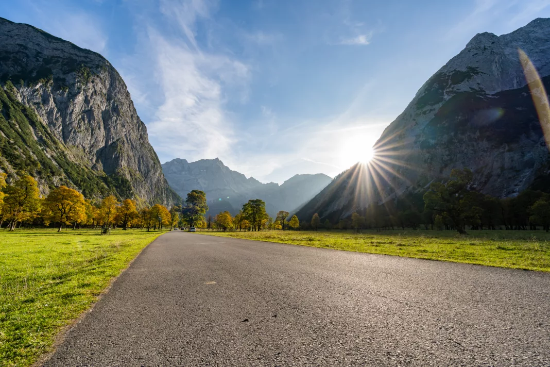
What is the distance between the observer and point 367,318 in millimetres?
4668

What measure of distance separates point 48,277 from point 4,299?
2.93m

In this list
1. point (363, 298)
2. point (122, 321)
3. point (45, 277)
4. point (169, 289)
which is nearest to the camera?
point (122, 321)

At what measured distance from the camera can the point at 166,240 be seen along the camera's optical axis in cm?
3103

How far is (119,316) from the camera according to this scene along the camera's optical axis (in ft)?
17.1

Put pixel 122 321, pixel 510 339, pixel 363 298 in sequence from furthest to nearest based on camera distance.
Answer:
1. pixel 363 298
2. pixel 122 321
3. pixel 510 339

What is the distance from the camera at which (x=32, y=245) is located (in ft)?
67.6

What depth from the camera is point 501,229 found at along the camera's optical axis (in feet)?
228

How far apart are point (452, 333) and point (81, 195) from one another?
6990cm

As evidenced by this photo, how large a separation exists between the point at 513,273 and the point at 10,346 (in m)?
14.6

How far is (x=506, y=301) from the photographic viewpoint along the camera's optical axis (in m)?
5.50

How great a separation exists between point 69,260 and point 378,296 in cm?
1663

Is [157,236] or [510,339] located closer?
[510,339]

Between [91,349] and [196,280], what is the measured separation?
4807mm

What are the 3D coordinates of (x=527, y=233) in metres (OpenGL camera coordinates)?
(47.31, -9.40, -41.00)

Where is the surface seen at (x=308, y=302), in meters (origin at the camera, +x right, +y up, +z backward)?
(0.87, -3.09, -5.71)

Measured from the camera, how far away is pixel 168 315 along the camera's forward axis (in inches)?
203

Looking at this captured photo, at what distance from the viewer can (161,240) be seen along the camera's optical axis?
31.5 m

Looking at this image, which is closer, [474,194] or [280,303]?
[280,303]

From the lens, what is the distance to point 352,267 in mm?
10445

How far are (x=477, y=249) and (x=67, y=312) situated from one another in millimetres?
23970

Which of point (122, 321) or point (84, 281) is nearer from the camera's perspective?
point (122, 321)

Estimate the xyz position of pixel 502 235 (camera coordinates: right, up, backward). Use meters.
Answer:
(38.00, -8.65, -36.59)
